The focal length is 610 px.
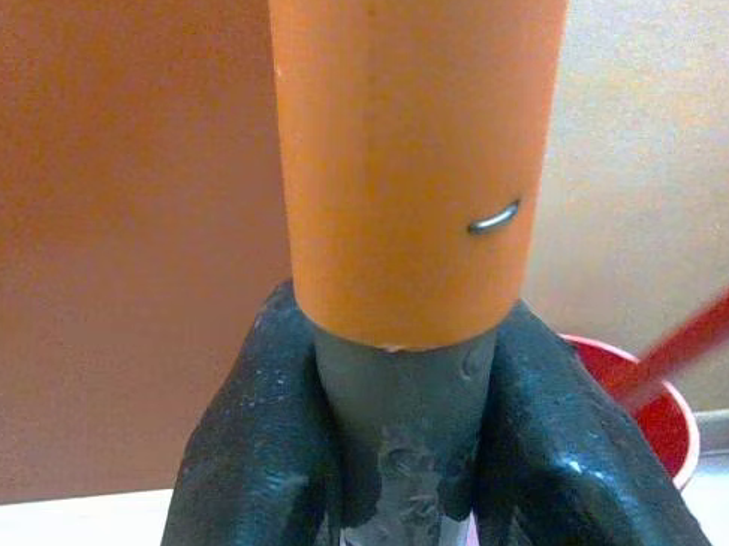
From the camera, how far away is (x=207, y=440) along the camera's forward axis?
6.1 cm

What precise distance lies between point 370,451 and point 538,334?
0.93 inches

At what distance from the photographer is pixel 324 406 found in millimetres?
67

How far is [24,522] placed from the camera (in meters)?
0.98

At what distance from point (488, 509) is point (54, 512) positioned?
3.701 feet

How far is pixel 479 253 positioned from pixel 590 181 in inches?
27.84

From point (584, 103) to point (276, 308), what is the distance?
659mm

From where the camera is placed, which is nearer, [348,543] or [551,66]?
[551,66]

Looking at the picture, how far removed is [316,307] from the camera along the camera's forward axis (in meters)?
0.06

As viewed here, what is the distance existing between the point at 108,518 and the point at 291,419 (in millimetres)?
1078

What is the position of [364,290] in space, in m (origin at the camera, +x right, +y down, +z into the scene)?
(0.000, 0.002, 0.057)

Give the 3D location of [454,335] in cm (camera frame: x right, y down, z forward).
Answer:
(0.9, 0.6, 6.0)

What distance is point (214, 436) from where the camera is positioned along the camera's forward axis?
0.06 meters

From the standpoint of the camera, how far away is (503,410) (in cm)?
6.7

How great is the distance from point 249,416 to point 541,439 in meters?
0.03

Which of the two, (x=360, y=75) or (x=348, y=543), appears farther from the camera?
(x=348, y=543)

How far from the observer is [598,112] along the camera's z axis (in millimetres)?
663

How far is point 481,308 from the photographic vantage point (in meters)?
0.06

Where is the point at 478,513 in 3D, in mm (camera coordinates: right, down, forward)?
(14, 30, 76)

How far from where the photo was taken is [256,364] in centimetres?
6.7

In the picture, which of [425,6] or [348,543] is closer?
[425,6]
